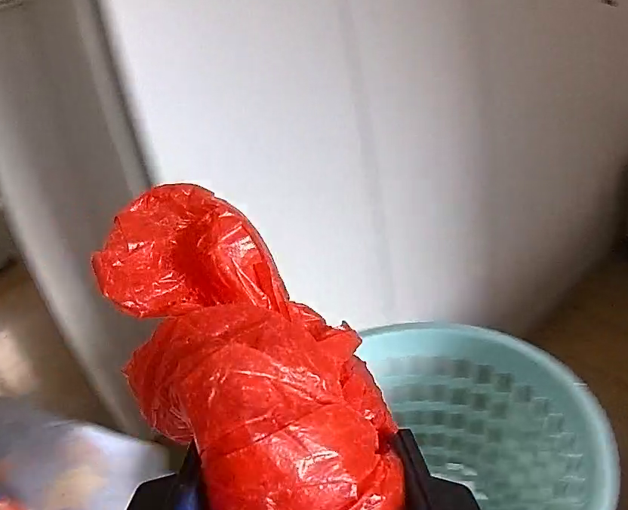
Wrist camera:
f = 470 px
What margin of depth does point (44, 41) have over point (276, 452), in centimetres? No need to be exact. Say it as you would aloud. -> seventy-one centimetres
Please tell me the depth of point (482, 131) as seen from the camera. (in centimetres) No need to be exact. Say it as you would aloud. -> ninety-three centimetres
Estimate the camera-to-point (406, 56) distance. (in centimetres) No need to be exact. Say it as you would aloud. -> seventy-five centimetres
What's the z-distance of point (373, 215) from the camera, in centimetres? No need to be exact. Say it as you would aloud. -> seventy-nine centimetres
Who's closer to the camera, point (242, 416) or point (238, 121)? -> point (242, 416)
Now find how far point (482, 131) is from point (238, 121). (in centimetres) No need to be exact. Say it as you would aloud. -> fifty-seven centimetres
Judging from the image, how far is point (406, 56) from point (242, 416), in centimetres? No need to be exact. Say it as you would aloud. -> seventy-eight centimetres
